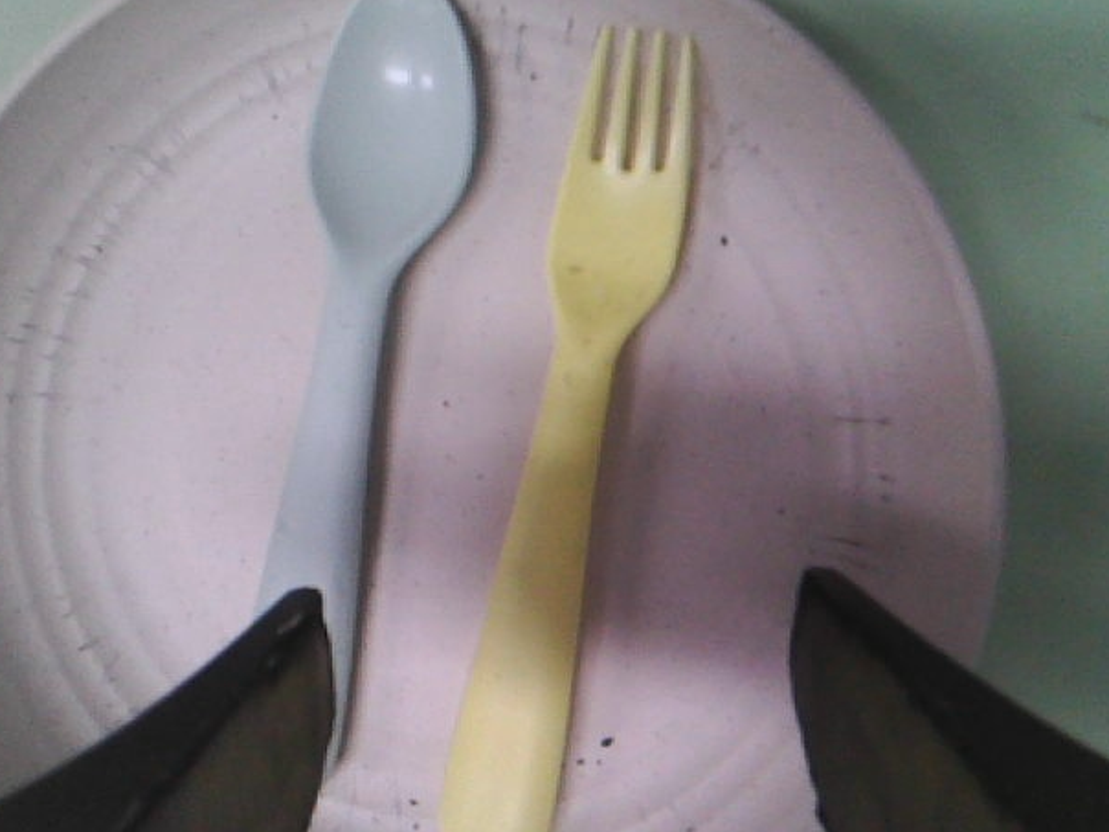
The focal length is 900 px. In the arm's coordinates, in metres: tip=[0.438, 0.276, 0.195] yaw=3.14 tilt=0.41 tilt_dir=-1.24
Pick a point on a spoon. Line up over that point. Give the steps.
Spoon: at (392, 146)
Where the gripper would land: (621, 569)
Gap right in the picture ≈ -0.040 m
Gap up in the picture ≈ 0.083 m
Picture right, in the arm's axes = (cos(yaw), sin(yaw)) = (cos(3.14), sin(3.14)) = (-1.000, 0.002)
Picture up, in the arm's axes = (-sin(yaw), cos(yaw)) = (-0.002, -1.000)
Move = gap right × picture right + gap up × picture up = -0.040 × (-1.000, 0.002) + 0.083 × (-0.002, -1.000) = (0.040, -0.083) m
New position = tip + move = (0.438, 0.276) + (0.040, -0.083) = (0.478, 0.193) m
Distance to move = √(0.040² + (-0.083)²) = 0.092 m
Lined up already (within 0.02 m)? 0.092 ≥ 0.02, so no
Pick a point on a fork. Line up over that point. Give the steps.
Fork: at (617, 234)
Where the gripper would land: (621, 569)
Gap right in the picture ≈ 0.002 m
Gap up in the picture ≈ 0.065 m
Picture right, in the arm's axes = (cos(yaw), sin(yaw)) = (cos(3.14), sin(3.14)) = (-1.000, 0.002)
Picture up, in the arm's axes = (-sin(yaw), cos(yaw)) = (-0.002, -1.000)
Move = gap right × picture right + gap up × picture up = 0.002 × (-1.000, 0.002) + 0.065 × (-0.002, -1.000) = (-0.002, -0.065) m
New position = tip + move = (0.438, 0.276) + (-0.002, -0.065) = (0.436, 0.211) m
Distance to move = √((-0.002)² + (-0.065)²) = 0.065 m
Lined up already (within 0.02 m)? 0.065 ≥ 0.02, so no
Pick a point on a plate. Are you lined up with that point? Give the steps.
Plate: at (805, 414)
Where the gripper would land: (621, 569)
Gap right in the picture ≈ 0.037 m
Gap up in the picture ≈ 0.030 m
Picture right, in the arm's axes = (cos(yaw), sin(yaw)) = (cos(3.14), sin(3.14)) = (-1.000, 0.002)
Picture up, in the arm's axes = (-sin(yaw), cos(yaw)) = (-0.002, -1.000)
Move = gap right × picture right + gap up × picture up = 0.037 × (-1.000, 0.002) + 0.030 × (-0.002, -1.000) = (-0.037, -0.030) m
New position = tip + move = (0.438, 0.276) + (-0.037, -0.030) = (0.401, 0.246) m
Distance to move = √((-0.037)² + (-0.030)²) = 0.048 m
Lined up (within 0.02 m)? 0.048 ≥ 0.02, so no
